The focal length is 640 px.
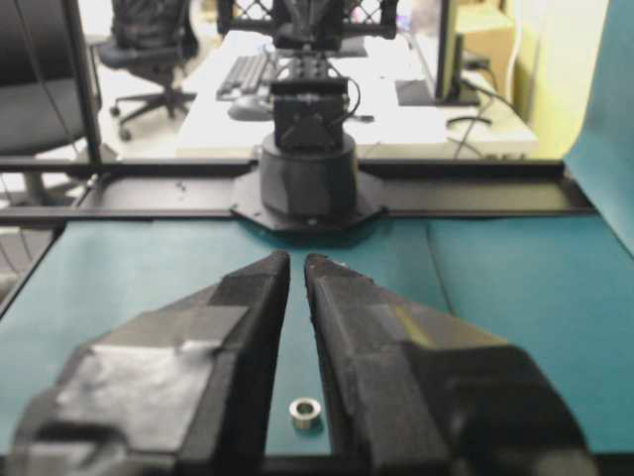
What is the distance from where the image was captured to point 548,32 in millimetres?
2008

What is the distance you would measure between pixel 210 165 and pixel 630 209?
0.51m

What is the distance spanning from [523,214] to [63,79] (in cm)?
172.9

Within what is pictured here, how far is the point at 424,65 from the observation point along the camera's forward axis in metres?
1.33

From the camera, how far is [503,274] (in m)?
0.65

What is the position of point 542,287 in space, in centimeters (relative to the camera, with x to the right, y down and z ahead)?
(22.3, 3.9, 62.6)

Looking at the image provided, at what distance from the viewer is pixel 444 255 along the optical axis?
0.68 meters

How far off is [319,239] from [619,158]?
33.0cm

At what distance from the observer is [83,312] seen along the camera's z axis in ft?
1.96

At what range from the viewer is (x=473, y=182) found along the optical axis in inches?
32.75

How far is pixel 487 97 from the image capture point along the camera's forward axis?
1264mm

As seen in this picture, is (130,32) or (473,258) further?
(130,32)

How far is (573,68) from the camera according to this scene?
74.30 inches

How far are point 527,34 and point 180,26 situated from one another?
1320 millimetres

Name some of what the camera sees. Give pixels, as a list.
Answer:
- washer (304, 411)

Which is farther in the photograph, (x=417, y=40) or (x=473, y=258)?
(x=417, y=40)

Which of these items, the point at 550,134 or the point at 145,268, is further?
the point at 550,134

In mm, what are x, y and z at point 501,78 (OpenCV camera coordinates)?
(651, -580, 2220)
